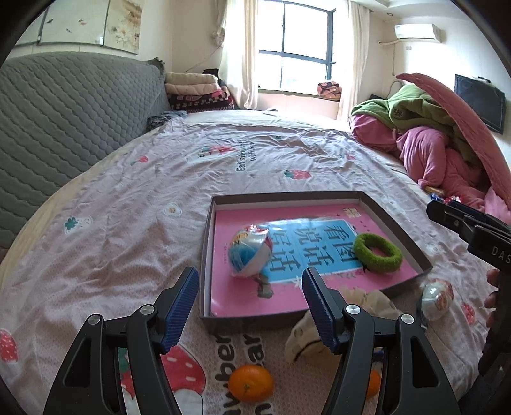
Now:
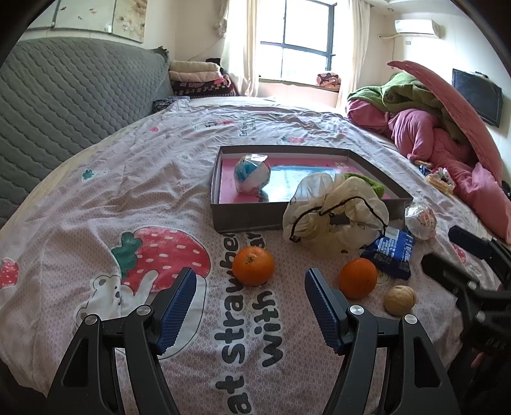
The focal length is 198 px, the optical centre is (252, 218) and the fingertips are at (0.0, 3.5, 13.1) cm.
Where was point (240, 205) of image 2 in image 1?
[235, 317]
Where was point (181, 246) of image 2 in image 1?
[172, 358]
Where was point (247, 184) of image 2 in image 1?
[243, 274]
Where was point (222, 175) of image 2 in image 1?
[215, 240]
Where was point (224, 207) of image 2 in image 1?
[217, 319]
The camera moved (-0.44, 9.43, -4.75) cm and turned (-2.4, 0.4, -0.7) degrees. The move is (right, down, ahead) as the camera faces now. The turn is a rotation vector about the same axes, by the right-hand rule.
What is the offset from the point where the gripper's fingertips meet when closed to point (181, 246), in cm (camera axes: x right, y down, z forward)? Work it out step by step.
Same point in image 1: (172, 358)
Lens distortion: too large to triangulate
Depth ≈ 19.1 cm
Right of the camera ≈ -7.2 cm
Down from the camera ≈ 2.8 cm
Offset = (right, down, depth) − fingertips = (-7.2, 2.8, 19.1) − (0.0, 3.5, 13.1) = (-7.2, -0.7, 6.0) cm
Between the fingers? no
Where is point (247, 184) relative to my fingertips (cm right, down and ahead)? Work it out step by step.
Same point in image 1: (243, 274)
Lens distortion: small
With the camera's turn undone = (243, 274) rotated by (2.4, -0.4, 0.7) degrees = (241, 265)
Disparity in y = 265 − 184 = 81 px
Pixels from centre = 265 − 218 = 47 px
Depth = (focal length × move down − pixels from centre × move ahead) / disparity = (198 × 9.43 − 47 × (-4.75)) / 81 = (1867.14 − (-223.25)) / 81 = 2090.39 / 81 = 25.8 cm
Right of the camera = (x − centre x) × depth / focal length = (247 − 252) × 25.8 / 198 = -0.7 cm
Down from the camera = (y − centre y) × depth / focal length = (184 − 218) × 25.8 / 198 = -4.4 cm
Offset = (right, down, depth) − fingertips = (-0.7, -4.4, 25.8) − (0.0, 3.5, 13.1) = (-0.7, -7.9, 12.7) cm
Between the fingers? no
